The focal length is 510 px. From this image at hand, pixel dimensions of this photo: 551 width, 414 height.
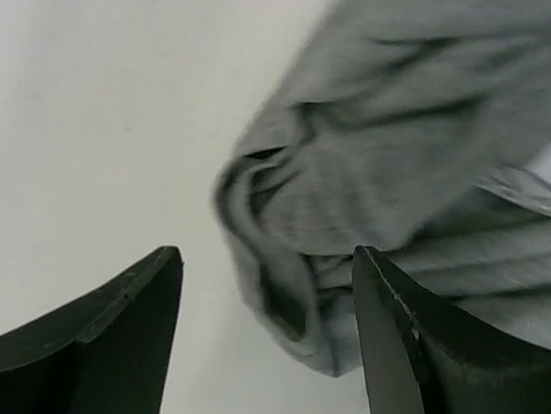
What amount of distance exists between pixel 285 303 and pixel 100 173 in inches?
5.70

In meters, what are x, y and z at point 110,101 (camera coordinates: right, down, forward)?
(-0.089, -0.057, 0.277)

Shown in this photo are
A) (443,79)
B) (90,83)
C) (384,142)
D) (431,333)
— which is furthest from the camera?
(90,83)

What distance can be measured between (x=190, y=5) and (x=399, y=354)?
20.1cm

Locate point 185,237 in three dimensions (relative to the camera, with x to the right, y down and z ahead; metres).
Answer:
(-0.052, 0.018, 0.297)

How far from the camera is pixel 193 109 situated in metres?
0.26

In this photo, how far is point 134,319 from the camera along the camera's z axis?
105 mm

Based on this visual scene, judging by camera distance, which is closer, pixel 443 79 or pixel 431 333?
pixel 431 333

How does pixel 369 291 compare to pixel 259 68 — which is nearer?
pixel 369 291

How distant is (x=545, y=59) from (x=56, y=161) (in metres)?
0.27

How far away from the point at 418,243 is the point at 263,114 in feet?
0.30

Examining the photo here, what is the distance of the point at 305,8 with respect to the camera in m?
0.22

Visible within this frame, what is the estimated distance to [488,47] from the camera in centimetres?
14.5

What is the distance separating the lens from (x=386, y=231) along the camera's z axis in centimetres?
18.3

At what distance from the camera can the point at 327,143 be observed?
7.32 inches

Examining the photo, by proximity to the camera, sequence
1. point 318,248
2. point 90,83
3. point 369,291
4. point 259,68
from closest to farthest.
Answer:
point 369,291 < point 318,248 < point 259,68 < point 90,83

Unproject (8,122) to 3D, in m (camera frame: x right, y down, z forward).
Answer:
(-0.163, -0.052, 0.313)

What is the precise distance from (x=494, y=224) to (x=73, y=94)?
0.749 ft

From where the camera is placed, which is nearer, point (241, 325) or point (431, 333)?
point (431, 333)

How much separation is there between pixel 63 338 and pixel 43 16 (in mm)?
242

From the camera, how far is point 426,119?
0.539ft

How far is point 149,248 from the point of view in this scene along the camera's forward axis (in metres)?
0.31

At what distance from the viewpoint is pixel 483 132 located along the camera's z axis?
0.495 ft
